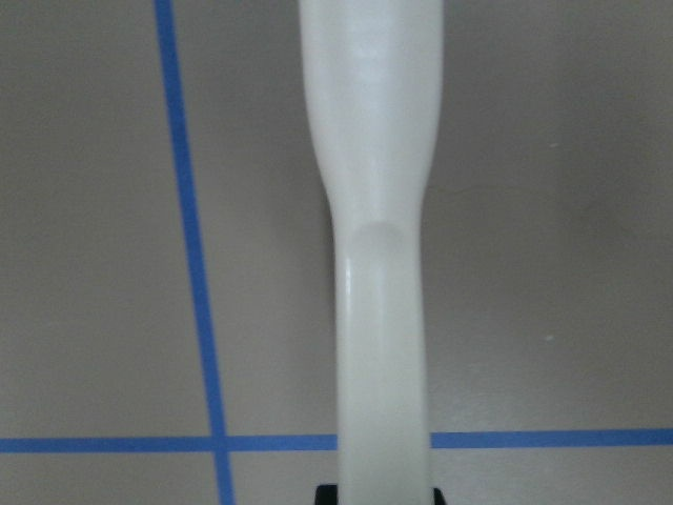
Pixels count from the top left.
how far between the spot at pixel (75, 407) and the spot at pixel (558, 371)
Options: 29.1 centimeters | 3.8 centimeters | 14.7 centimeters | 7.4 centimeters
29.1 centimeters

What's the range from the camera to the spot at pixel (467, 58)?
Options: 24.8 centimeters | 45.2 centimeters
24.8 centimeters

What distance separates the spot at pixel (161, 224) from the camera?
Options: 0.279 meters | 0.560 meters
0.279 meters

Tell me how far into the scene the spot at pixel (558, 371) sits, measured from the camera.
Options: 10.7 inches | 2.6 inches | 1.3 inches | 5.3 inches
10.7 inches

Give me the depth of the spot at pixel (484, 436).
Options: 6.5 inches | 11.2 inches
11.2 inches

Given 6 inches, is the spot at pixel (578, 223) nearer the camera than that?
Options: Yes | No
No

